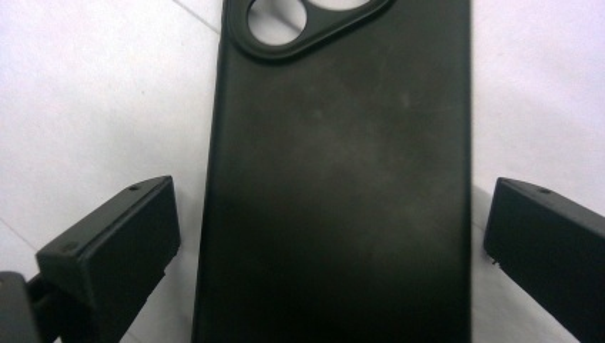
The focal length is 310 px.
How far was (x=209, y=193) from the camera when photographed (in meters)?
0.095

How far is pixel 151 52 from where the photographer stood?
0.104 meters

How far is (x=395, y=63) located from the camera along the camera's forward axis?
0.293 feet

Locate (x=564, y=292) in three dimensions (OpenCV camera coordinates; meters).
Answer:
(0.053, 0.024, 0.062)

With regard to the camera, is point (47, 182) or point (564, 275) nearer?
point (564, 275)

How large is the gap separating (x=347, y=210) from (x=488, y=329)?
0.057 metres

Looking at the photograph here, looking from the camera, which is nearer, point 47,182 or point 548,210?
point 548,210

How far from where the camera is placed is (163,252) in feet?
0.241

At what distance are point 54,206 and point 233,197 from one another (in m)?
0.062

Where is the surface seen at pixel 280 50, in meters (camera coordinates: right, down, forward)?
(-0.006, -0.035, 0.090)

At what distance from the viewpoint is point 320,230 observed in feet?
0.286

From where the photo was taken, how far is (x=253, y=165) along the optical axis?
0.292 feet

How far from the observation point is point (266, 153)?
0.089 m

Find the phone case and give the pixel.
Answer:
[336, 177]

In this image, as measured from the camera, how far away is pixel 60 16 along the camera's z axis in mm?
107

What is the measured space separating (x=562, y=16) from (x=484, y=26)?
2.6 centimetres

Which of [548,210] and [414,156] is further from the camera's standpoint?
[414,156]
